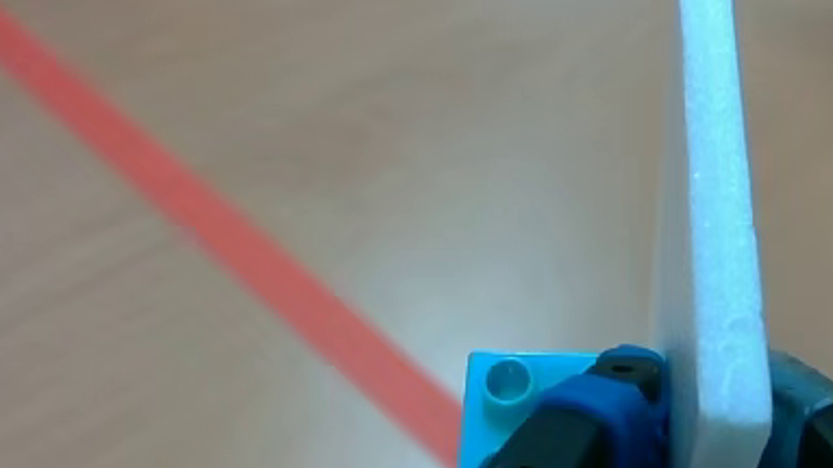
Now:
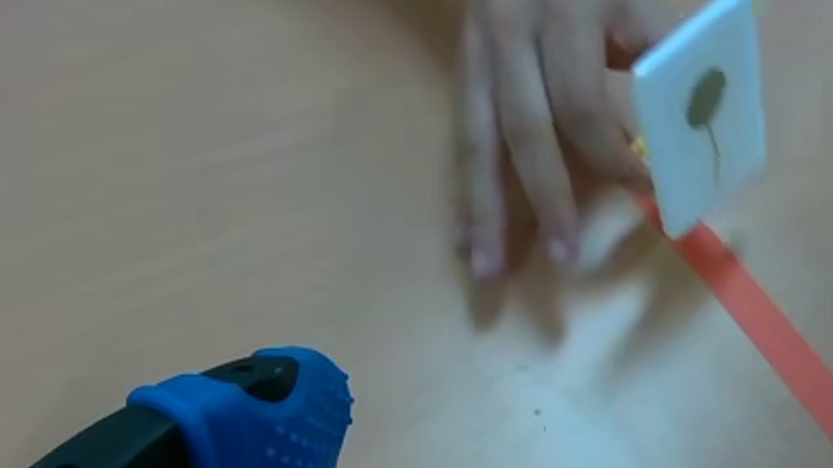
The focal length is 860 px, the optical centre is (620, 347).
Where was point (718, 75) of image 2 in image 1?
moved
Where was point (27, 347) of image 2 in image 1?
out of view
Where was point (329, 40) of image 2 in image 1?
out of view
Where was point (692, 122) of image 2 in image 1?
moved
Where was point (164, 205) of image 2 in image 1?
out of view
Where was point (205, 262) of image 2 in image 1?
out of view
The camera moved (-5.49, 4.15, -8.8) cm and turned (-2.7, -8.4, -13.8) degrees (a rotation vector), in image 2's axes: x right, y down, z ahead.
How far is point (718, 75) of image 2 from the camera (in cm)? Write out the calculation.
Match in image 1: it moved, so can't triangulate
Estimated depth ≈ 29.5 cm
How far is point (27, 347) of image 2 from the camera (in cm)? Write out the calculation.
Match in image 1: out of view, so can't triangulate
Estimated depth ≈ 30.7 cm
